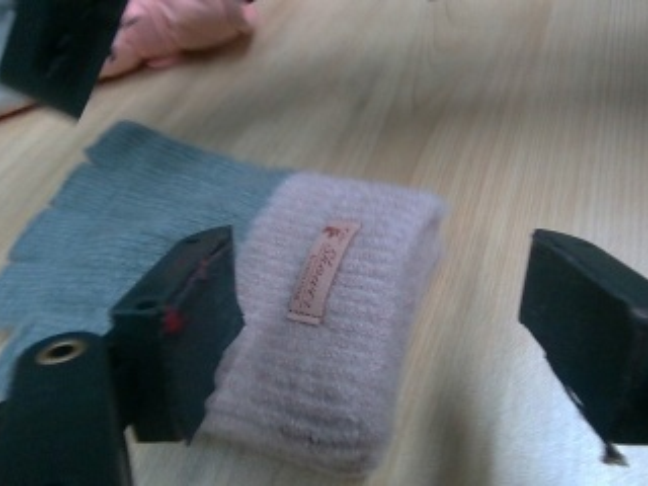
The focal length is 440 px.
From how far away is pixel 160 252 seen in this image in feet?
0.533

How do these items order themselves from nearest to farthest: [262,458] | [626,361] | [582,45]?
[626,361] < [262,458] < [582,45]

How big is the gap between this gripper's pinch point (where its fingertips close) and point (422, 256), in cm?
4.1

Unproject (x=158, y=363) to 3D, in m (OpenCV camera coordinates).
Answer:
(-0.026, 0.019, 0.070)

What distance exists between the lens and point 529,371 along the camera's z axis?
12.8 centimetres

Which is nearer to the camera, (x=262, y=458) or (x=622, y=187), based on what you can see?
(x=262, y=458)

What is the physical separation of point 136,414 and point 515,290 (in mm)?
119

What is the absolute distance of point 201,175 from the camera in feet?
0.617

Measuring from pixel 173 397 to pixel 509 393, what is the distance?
97 mm

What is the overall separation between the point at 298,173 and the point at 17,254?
11.9 cm

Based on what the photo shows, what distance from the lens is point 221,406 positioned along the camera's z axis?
12.6cm

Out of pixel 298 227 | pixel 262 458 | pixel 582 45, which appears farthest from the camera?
pixel 582 45

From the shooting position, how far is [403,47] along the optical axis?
236mm

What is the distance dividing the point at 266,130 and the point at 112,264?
0.093m

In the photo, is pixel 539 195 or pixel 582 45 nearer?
pixel 539 195

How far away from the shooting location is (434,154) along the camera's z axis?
186 millimetres

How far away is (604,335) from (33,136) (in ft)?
0.891

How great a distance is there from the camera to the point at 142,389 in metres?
0.072

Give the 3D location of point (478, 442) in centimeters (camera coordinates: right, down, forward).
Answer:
(4.3, 5.5, 11.9)

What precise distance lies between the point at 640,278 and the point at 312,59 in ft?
0.682

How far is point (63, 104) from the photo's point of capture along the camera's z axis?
0.461ft

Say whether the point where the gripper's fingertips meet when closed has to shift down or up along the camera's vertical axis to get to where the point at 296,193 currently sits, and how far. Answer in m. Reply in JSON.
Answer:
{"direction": "up", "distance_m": 0.026}

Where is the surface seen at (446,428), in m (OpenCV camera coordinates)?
(0.035, 0.052, 0.123)

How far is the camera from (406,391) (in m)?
0.131

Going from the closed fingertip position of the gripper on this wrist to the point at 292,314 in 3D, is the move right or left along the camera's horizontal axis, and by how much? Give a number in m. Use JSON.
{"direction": "left", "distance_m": 0.023}

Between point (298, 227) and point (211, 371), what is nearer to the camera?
point (211, 371)

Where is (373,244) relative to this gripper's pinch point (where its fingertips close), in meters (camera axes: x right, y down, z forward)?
(0.002, -0.007, 0.030)
